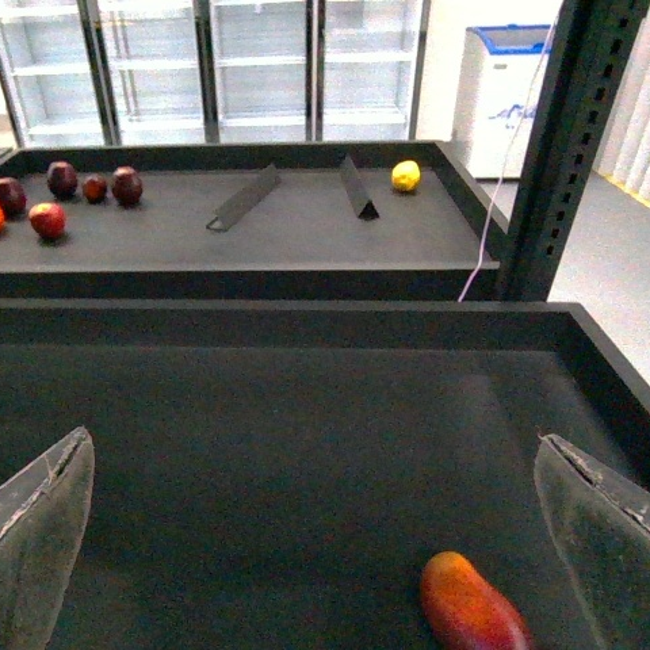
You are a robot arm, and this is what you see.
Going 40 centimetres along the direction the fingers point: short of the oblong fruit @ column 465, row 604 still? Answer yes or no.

no

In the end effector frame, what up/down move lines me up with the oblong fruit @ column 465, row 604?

down by 34.2 centimetres

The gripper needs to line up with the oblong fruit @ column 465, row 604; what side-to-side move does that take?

right by 15.1 centimetres

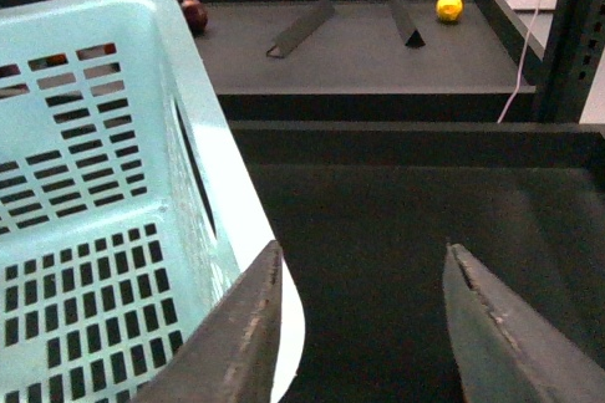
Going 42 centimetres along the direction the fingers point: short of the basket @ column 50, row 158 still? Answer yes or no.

no

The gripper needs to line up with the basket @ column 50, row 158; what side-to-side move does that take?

left by 20.9 centimetres

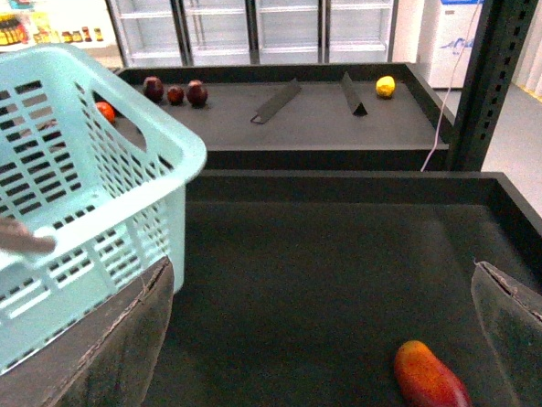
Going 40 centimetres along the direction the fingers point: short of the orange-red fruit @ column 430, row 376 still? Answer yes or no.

no

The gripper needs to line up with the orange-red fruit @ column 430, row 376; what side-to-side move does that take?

right by 15.8 centimetres

